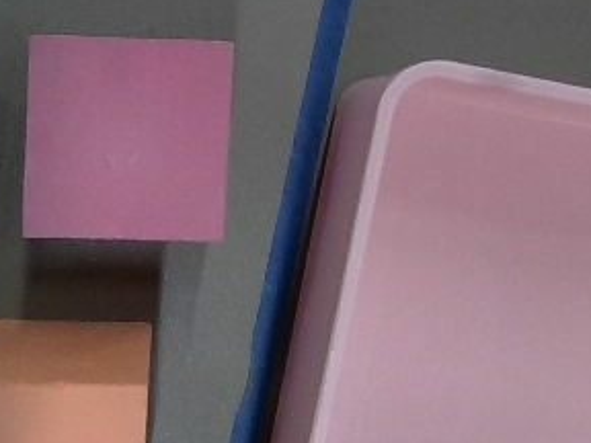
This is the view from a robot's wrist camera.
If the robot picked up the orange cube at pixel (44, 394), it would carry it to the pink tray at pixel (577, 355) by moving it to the right in the frame.
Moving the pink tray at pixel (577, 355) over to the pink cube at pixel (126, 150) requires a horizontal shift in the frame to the left.
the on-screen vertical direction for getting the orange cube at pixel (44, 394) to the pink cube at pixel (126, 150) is up
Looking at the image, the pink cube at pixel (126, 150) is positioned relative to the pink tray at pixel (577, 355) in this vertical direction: up.
